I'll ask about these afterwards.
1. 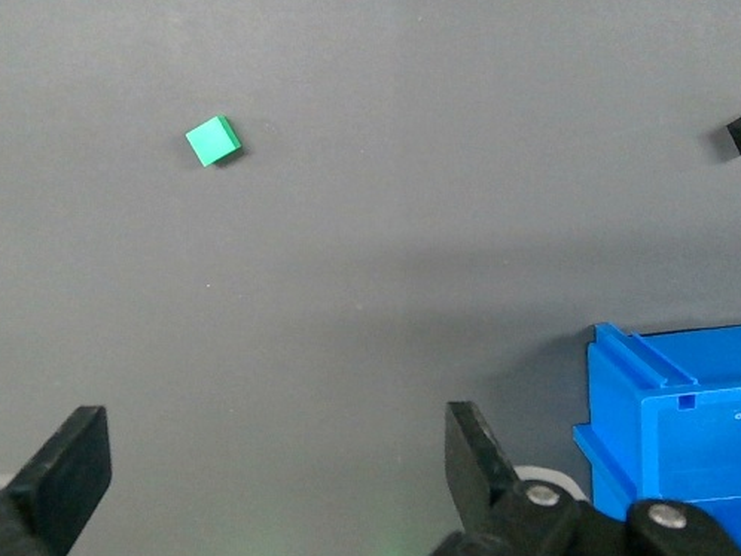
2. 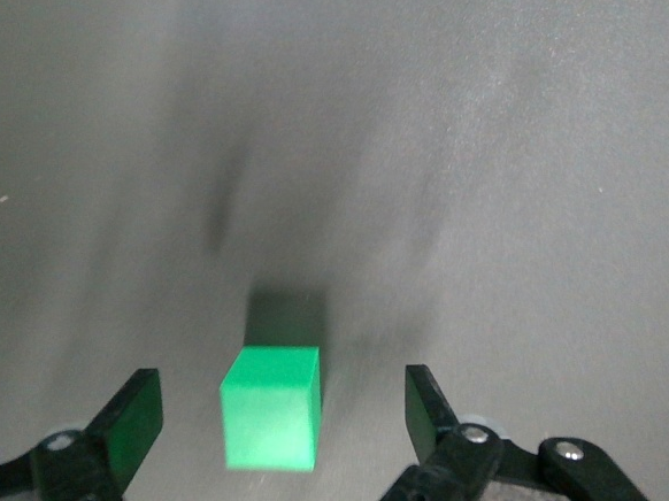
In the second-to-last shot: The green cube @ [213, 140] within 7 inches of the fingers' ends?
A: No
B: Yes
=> A
